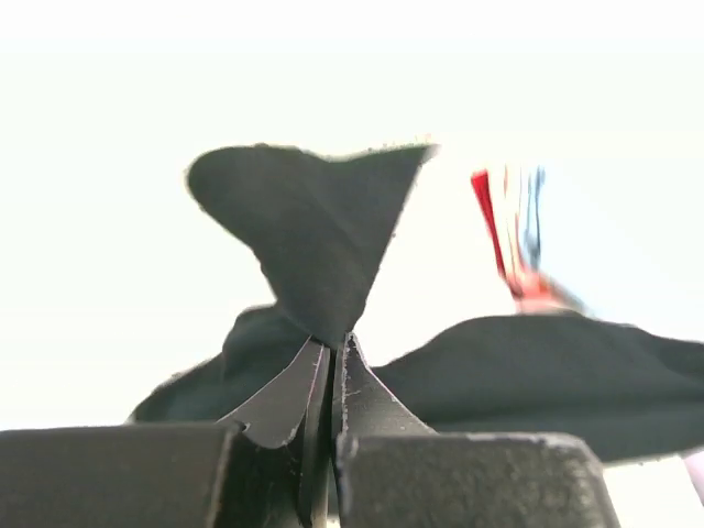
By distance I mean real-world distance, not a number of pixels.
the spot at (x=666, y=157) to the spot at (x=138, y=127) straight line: 81.9 centimetres.
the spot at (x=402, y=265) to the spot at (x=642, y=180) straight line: 51.2 centimetres.
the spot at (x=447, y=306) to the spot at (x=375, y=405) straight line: 52.4 centimetres.
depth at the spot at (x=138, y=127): 48.5 centimetres.
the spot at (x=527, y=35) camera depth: 53.7 centimetres.
